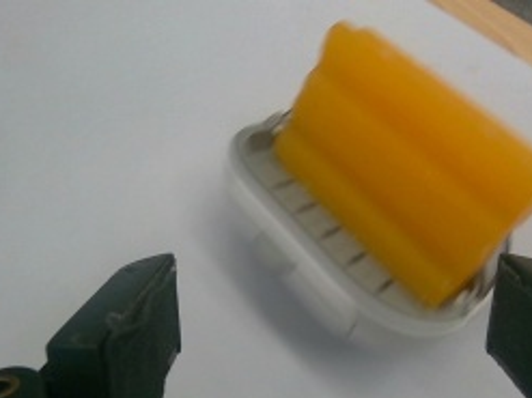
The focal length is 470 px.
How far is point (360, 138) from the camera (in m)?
0.20
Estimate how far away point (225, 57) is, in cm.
31.1
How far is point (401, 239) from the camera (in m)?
0.19
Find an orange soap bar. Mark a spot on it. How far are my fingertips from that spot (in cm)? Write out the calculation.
Where the fingertips would meet: pixel (331, 285), depth ≈ 11.2 cm
Orange soap bar: pixel (427, 177), depth ≈ 18.4 cm
Ahead = object depth − fingertip depth = 18.4 − 11.2 = 7.2 cm
Right of the fingertips ≈ 4.3 cm
Down from the fingertips ≈ -3.8 cm
Straight-line distance = √(ahead² + right² + down²) = √(7.2² + 4.3² + (-3.8)²) = 9.2 cm
